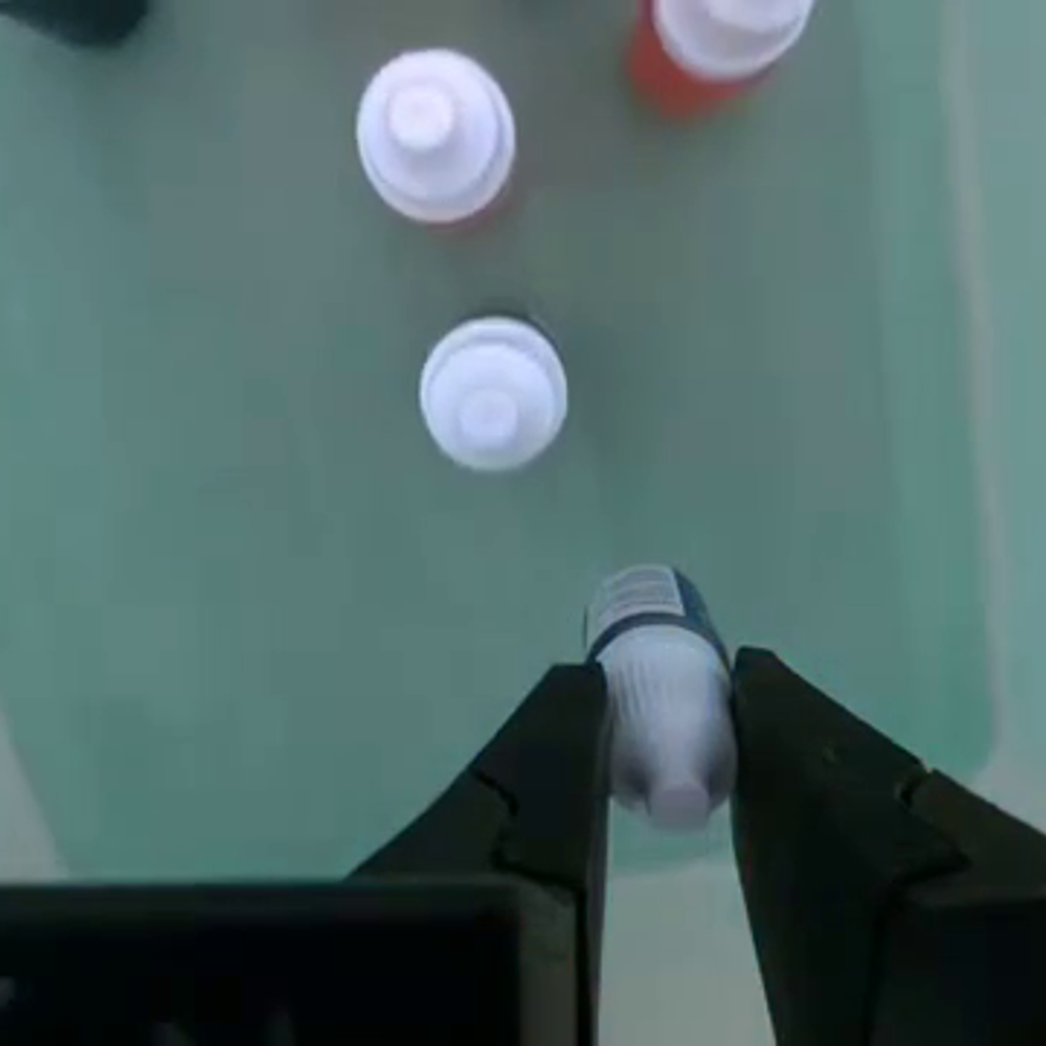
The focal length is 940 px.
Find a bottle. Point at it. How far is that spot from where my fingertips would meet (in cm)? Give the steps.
Where the fingertips would meet: at (662, 686), depth ~ 10.9 cm
Bottle: at (655, 643), depth ~ 9.7 cm
Forward = object depth - fingertip depth = 9.7 - 10.9 = -1.2 cm
Right of the fingertips ~ -0.2 cm
Down from the fingertips ~ -0.6 cm
Straight-line distance = sqrt(forward**2 + right**2 + down**2) = sqrt((-1.2)**2 + (-0.2)**2 + (-0.6)**2) = 1.4 cm
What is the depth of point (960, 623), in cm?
15.9
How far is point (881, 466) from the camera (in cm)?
15.2
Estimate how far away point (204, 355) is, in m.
0.14
